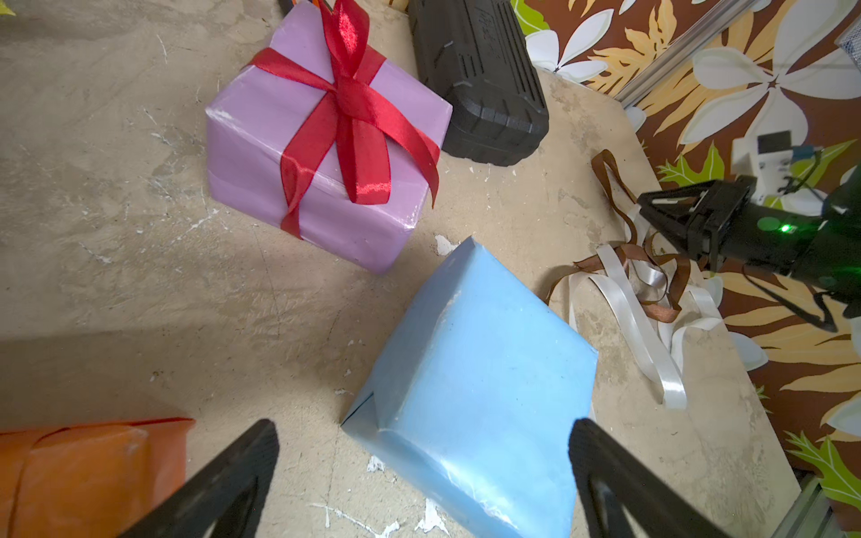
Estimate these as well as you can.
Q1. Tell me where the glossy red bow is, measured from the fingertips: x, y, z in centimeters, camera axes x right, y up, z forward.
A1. (-4.4, 13.2, 8.3)

